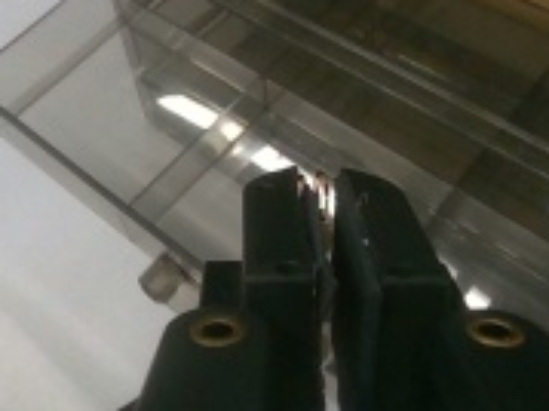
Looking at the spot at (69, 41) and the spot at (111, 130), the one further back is the spot at (111, 130).
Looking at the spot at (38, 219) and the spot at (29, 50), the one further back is the spot at (38, 219).
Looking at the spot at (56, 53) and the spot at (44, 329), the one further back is the spot at (44, 329).
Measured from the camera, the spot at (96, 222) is 30 cm away.
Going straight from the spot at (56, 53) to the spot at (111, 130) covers 9 cm.
